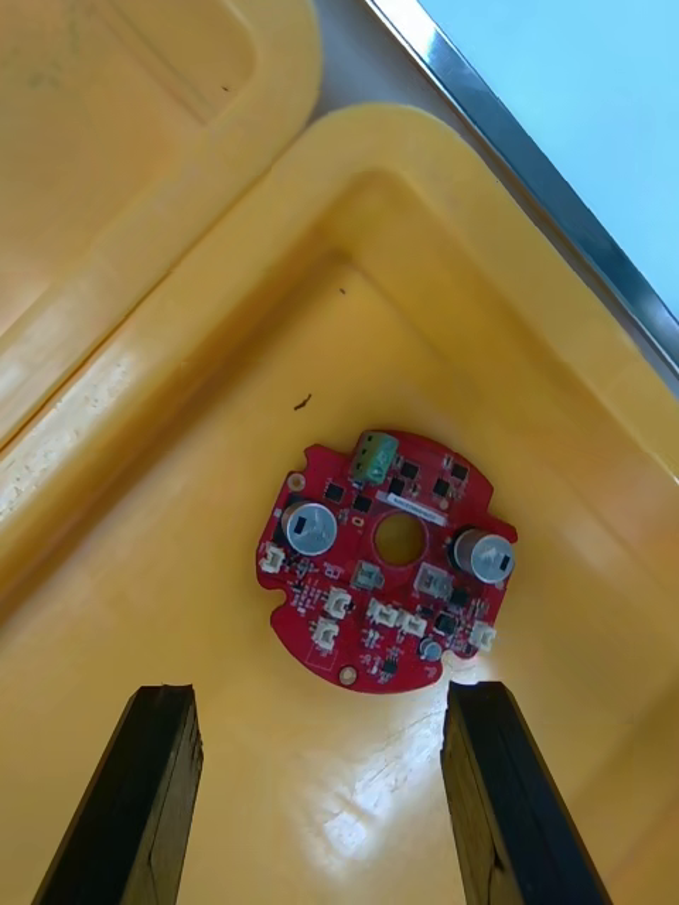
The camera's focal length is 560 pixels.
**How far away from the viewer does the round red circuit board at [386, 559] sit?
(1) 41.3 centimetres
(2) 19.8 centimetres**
2

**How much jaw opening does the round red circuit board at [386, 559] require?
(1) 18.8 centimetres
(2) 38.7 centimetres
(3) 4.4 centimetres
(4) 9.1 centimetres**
4

